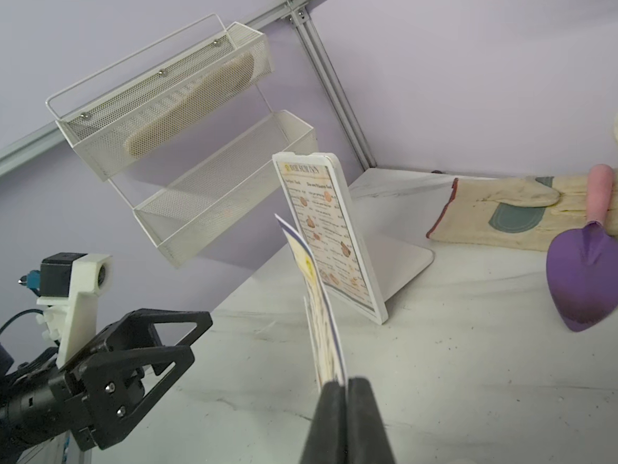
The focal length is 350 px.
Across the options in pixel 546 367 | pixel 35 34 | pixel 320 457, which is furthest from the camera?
pixel 35 34

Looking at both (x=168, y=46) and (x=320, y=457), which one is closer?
(x=320, y=457)

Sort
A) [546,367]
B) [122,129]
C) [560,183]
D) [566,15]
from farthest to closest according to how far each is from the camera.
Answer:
[122,129] > [560,183] > [566,15] > [546,367]

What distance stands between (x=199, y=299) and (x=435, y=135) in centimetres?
56.8

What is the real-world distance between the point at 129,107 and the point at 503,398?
2.204 ft

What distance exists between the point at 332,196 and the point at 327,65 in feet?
1.592

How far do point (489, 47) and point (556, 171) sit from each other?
19.9cm

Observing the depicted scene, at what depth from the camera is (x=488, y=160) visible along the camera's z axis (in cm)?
58.3

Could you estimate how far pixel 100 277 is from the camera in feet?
1.130

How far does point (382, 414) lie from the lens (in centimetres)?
37.8

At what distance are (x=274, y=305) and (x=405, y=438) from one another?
329 mm

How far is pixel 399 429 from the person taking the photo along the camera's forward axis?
357 millimetres

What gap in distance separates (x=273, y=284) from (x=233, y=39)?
0.435m

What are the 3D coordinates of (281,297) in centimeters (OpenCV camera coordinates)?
(-4.4, 10.3, 64.0)

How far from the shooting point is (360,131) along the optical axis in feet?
2.775

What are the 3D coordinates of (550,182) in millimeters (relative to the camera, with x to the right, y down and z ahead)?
(339, -65, 461)

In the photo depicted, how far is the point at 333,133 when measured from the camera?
0.844m

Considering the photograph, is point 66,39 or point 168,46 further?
point 168,46

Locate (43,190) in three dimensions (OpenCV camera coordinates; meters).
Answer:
(-0.427, -0.068, 0.618)

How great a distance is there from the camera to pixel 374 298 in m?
0.444

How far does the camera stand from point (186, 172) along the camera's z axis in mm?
691

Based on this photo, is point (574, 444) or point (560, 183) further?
point (560, 183)

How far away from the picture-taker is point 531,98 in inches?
18.05
